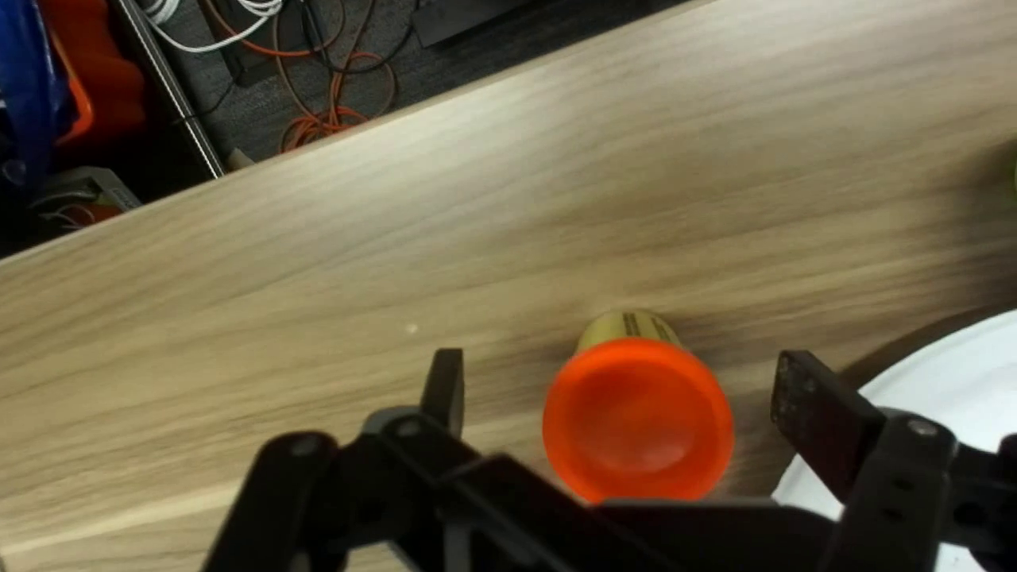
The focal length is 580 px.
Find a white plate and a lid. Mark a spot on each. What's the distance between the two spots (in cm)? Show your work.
White plate: pixel (951, 382), depth ≈ 17.6 cm
Lid: pixel (637, 411), depth ≈ 15.8 cm
Difference across the image ≈ 9.9 cm
Depth difference = 17.6 − 15.8 = 1.8 cm
Straight-line distance = √(difference across the image² + depth difference²) = √(9.9² + 1.8²) = 10.1 cm
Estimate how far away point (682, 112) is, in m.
0.185
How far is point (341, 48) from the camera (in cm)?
126.0
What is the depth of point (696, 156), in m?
0.187
